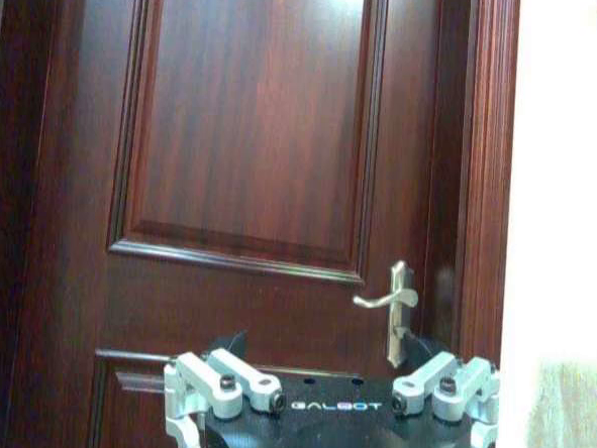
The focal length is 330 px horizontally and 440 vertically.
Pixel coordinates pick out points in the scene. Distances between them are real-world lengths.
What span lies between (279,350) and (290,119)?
0.299 m

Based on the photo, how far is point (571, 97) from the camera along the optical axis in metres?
0.542

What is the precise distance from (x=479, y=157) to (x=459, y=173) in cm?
3.4

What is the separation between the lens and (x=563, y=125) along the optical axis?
0.537 m

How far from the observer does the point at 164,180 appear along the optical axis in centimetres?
54.2

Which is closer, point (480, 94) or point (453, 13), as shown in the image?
point (480, 94)

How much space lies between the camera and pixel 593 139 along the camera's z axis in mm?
541

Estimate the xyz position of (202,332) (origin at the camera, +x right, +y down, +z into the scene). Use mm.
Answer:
(-157, 132, 533)

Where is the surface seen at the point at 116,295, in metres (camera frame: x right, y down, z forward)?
(-0.286, 0.084, 0.519)

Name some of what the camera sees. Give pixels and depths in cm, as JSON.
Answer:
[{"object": "door panel", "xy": [255, 127], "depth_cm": 57.0}]

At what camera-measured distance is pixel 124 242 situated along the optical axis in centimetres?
52.5

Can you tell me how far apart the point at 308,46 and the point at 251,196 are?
0.747ft

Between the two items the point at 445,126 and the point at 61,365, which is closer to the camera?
the point at 61,365

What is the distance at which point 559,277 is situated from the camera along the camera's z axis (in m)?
0.517

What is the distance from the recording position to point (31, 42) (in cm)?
48.8

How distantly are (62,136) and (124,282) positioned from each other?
0.640 feet

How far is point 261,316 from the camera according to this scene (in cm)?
54.7
